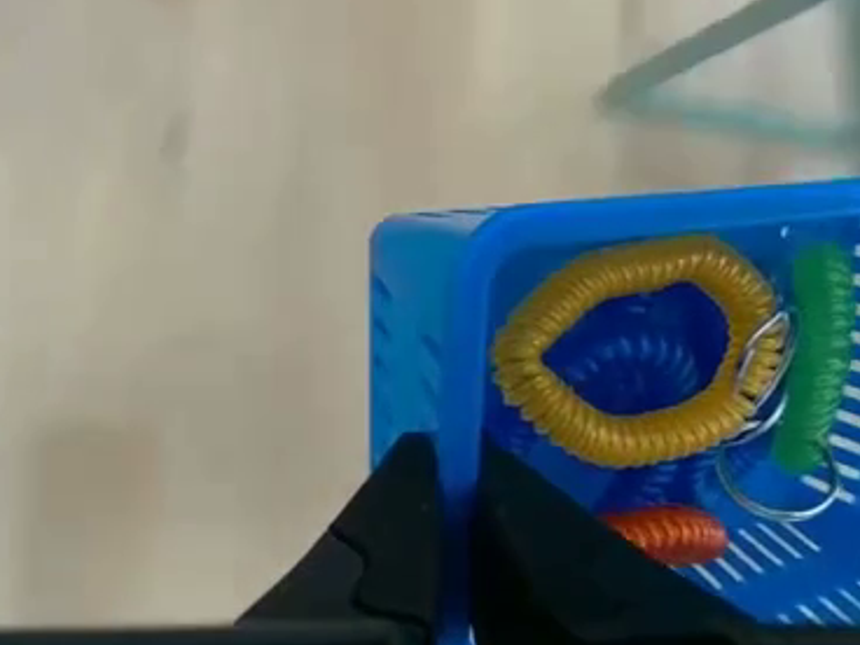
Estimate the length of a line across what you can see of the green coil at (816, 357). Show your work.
Actual span ≈ 5.4 cm
Opposite edges: (805, 472), (828, 244)
Span in pixels = sqrt((828 - 805)^2 + (472 - 244)^2) = 229 px
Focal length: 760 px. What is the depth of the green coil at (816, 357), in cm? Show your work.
Distance from the camera = focal length * actual span / span in pixels = 760 * 5.4 / 229 = 17.9 cm
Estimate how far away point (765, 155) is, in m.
0.470
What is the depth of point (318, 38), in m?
0.354
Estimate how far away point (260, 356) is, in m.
0.328
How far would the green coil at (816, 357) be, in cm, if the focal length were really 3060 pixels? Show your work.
Distance from the camera = focal length * actual span / span in pixels = 3060 * 5.4 / 229 = 72.2 cm
